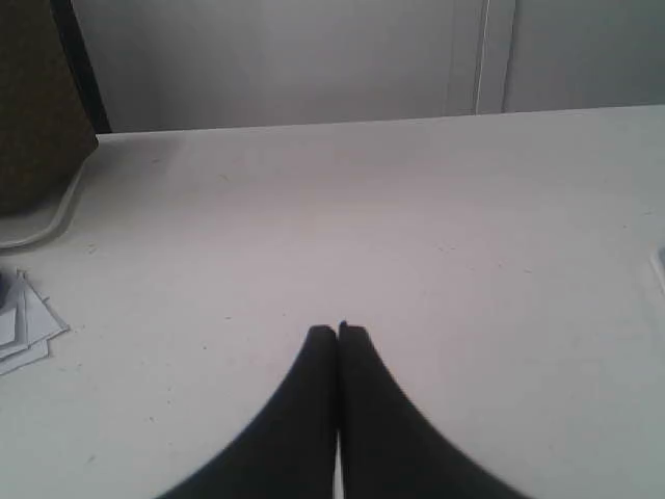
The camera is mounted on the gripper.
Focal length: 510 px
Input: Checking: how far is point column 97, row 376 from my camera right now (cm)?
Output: 34.0cm
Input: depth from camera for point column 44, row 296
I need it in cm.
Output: 41.5cm
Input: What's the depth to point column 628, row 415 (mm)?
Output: 293mm
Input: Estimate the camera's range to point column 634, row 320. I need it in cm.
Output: 35.8cm
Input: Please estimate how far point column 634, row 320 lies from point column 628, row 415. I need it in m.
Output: 0.088m
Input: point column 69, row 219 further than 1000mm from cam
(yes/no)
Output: no
